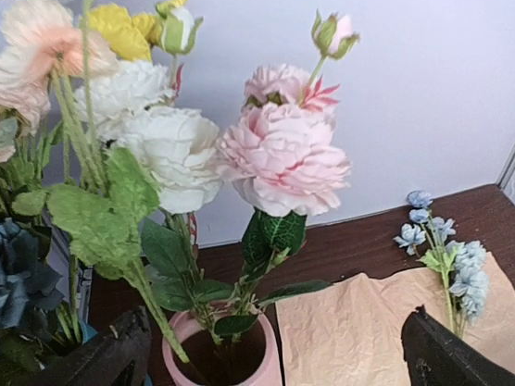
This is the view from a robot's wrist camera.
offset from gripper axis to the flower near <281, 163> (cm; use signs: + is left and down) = (-0.2, -2.9)
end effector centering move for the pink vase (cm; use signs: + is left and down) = (7.9, 13.4)
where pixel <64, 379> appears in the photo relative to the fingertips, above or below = below
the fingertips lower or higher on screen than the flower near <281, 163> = lower
